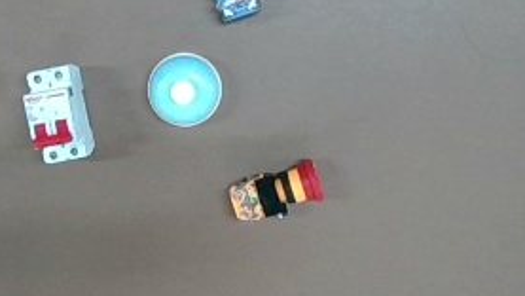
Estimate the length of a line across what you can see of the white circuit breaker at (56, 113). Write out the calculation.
Real size ~ 7.6 cm
Edge pixels: (48, 70), (66, 161)
Apparent size = sqrt((66 - 48)**2 + (161 - 70)**2) = 93 px
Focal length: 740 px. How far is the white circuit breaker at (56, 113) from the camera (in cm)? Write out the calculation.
Depth = focal length * real size / apparent size = 740 * 7.6 / 93 = 60.5 cm
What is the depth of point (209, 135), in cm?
65.0
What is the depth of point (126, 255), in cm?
65.7
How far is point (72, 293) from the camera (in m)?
0.66
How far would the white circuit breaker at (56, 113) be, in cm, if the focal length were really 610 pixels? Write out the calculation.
Depth = focal length * real size / apparent size = 610 * 7.6 / 93 = 49.8 cm
